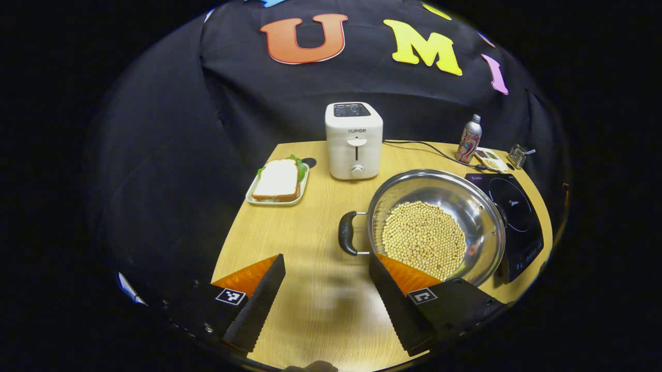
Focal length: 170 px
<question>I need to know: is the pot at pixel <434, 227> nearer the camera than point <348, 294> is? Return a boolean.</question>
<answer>false</answer>
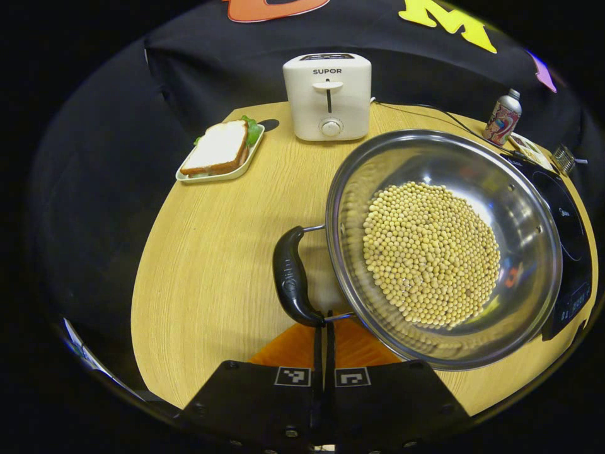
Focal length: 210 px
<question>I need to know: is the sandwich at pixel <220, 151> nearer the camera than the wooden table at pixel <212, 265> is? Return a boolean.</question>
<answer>false</answer>
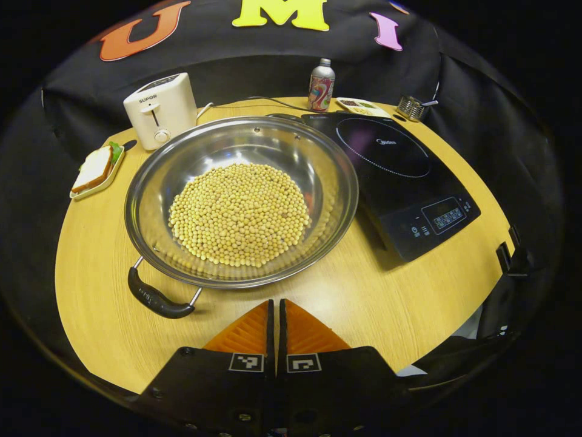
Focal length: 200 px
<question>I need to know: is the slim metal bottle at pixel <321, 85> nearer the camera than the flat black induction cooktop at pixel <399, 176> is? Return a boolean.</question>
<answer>false</answer>
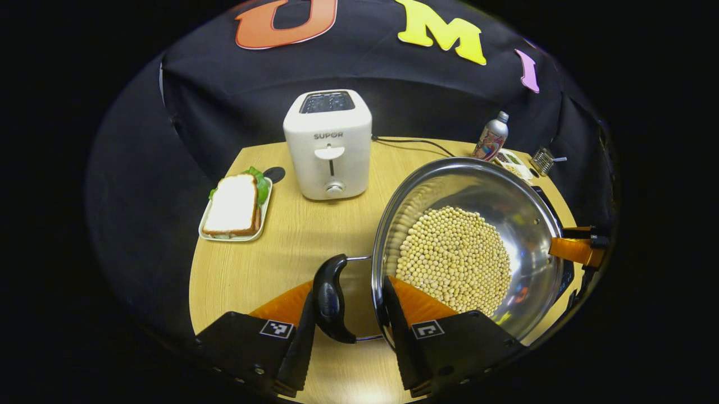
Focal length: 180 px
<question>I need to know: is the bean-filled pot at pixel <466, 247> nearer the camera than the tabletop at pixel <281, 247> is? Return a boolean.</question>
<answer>true</answer>
